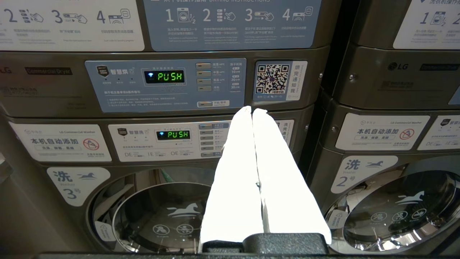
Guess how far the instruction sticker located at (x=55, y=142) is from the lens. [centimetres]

52.1 centimetres

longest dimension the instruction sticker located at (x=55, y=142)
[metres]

0.195 metres

